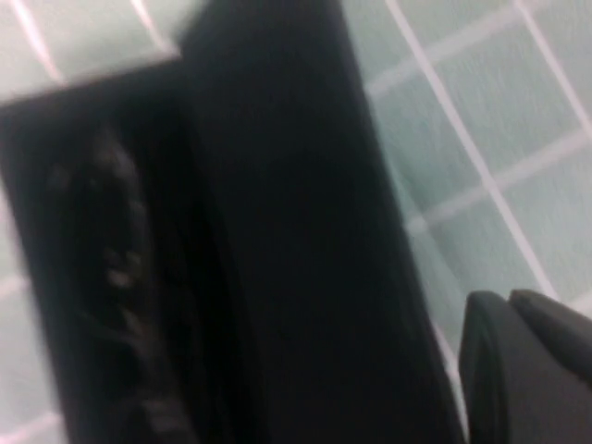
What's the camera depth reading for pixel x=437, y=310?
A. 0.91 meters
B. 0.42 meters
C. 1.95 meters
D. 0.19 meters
D
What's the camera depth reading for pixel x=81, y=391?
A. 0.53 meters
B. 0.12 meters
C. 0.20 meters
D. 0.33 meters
C
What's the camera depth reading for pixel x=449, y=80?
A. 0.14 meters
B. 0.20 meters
B
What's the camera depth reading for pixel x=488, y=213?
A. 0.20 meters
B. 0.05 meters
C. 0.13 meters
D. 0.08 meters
A
